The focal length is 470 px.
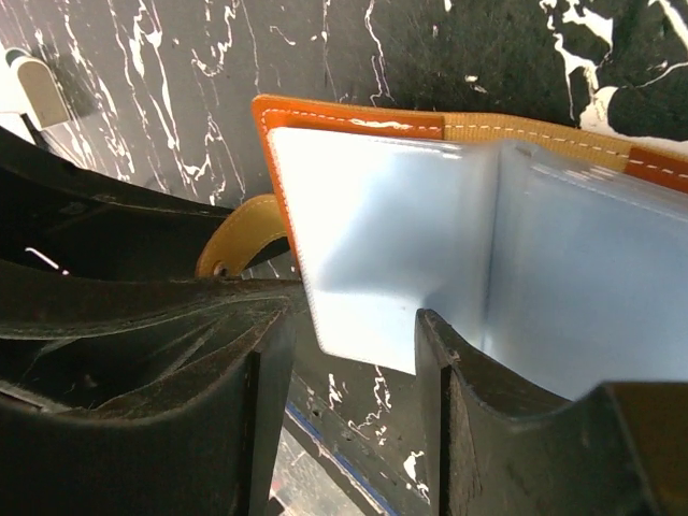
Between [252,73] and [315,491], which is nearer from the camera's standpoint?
[252,73]

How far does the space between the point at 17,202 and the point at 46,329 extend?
0.168 ft

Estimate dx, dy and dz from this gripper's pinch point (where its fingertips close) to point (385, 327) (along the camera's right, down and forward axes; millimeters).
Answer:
(12, 5, 15)

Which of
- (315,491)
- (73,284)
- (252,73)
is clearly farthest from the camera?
(315,491)

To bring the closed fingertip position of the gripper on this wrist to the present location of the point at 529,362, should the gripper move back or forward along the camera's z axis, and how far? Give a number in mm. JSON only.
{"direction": "back", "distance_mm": 20}

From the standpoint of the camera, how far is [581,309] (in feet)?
0.349

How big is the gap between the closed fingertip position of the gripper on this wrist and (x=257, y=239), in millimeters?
52

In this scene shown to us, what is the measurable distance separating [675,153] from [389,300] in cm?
9.1

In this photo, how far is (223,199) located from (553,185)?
208mm

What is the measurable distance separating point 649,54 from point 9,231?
17.3 cm

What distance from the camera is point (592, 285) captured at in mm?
101

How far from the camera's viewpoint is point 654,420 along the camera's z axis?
31 millimetres

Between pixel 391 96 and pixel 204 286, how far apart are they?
0.080 metres

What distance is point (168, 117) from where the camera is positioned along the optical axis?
270 millimetres

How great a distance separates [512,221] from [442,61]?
0.044 m

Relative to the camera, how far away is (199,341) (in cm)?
15.7

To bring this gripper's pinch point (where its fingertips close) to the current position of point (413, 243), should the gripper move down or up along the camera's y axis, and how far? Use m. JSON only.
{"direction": "up", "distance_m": 0.023}

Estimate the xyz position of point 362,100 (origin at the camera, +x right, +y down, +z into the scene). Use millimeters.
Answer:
(6, -49, 145)

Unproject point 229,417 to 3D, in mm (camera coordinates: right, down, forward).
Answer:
(-20, 28, 82)

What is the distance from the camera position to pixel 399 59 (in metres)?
0.126

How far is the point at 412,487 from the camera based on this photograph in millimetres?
275

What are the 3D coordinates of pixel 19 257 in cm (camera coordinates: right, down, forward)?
(-10.1, 0.0, 15.1)

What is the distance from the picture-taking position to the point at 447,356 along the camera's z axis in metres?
0.097

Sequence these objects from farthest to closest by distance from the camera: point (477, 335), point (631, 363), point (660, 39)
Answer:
point (477, 335)
point (631, 363)
point (660, 39)

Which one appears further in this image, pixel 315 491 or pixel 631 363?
pixel 315 491

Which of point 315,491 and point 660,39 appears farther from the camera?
point 315,491

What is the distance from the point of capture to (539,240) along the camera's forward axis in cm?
10.7
